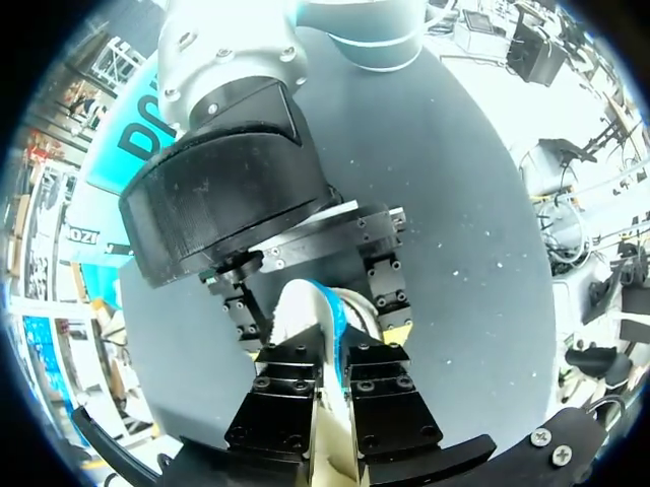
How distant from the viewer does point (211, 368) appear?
0.192 m

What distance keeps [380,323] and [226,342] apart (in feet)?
0.535

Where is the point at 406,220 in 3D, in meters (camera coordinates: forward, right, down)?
(0.162, 0.060, -0.023)

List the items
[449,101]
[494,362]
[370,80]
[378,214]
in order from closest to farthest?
1. [378,214]
2. [494,362]
3. [449,101]
4. [370,80]

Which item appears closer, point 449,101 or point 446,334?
point 446,334

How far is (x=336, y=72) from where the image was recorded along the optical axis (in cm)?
20.3

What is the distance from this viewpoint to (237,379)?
182 mm

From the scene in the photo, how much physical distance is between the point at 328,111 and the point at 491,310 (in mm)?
247

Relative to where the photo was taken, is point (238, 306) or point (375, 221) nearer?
point (375, 221)

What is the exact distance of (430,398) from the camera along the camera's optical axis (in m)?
0.137

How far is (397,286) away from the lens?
4.56 inches

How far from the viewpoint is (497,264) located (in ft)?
0.454

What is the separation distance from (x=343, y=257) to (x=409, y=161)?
102mm

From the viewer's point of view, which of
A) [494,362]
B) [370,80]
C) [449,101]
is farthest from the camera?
[370,80]

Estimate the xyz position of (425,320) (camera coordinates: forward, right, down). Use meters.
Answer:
(0.149, 0.073, 0.054)

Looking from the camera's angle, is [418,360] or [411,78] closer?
[418,360]

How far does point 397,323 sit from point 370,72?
0.271m

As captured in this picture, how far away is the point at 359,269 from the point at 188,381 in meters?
0.271

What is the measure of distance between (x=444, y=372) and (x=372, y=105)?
0.262 m

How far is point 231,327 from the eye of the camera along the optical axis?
0.191 m

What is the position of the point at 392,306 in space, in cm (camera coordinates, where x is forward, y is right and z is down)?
(11.9, 3.6, 3.3)

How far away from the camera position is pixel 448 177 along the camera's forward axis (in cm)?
15.8

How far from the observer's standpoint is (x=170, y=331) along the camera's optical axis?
21.6cm
